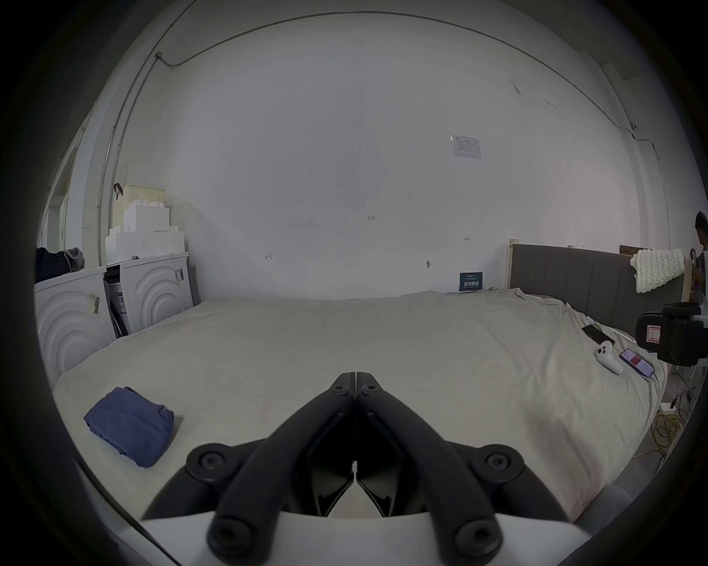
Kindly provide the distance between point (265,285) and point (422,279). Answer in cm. 98.3 cm.
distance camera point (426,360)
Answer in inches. 20.1 in.
